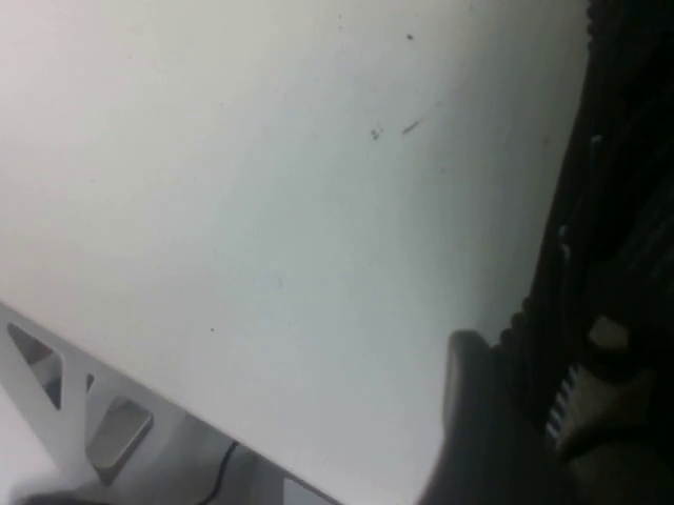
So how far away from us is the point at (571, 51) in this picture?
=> around 7.5 inches
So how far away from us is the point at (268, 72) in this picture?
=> around 8.5 inches
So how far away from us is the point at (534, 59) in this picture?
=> around 7.6 inches
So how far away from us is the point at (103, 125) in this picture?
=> around 9.3 inches
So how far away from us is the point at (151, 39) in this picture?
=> around 8.9 inches
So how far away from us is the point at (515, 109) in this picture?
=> around 7.7 inches
